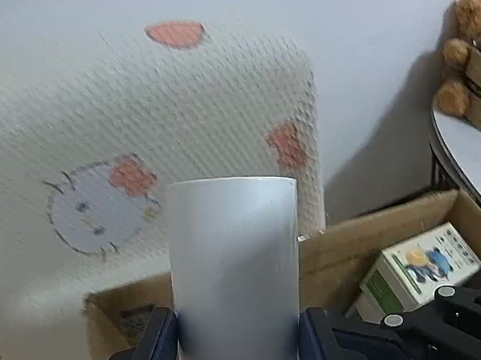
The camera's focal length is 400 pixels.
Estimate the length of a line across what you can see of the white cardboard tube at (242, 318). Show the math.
True size ≈ 3.6 cm
Edges: (179, 320), (297, 318)
Apparent size = √((297 - 179)² + (320 - 318)²) = 118 px
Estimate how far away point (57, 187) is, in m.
0.311
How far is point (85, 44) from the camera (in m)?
0.292
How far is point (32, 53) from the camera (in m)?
0.274
